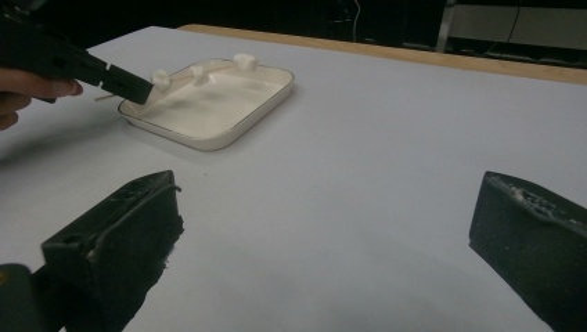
Distance, the tray at 208,139 to the point at 76,111?
A: 11 centimetres
B: 21 centimetres
B
Give an estimate of the distance between the point at 486,96 and the point at 439,82.
A: 5 centimetres
B: 10 centimetres
A
Along the viewing direction, how far away is the tray at 208,139?
A: 7 centimetres
B: 26 centimetres
C: 17 centimetres
D: 11 centimetres
B
Distance from the point at 328,220 to the point at 35,194?
A: 16 centimetres
B: 24 centimetres
B
What's the range from the camera to the point at 486,96?
A: 30 centimetres
B: 15 centimetres
A
What is the distance between the camera and the point at 409,220?
A: 11 centimetres
B: 20 centimetres
C: 7 centimetres
D: 33 centimetres
B
what depth is the point at 439,82 at
A: 21 centimetres
B: 33 centimetres
C: 53 centimetres
B
What depth would a depth sensor at the camera report for the point at 92,191?
A: 24 centimetres
B: 13 centimetres
A
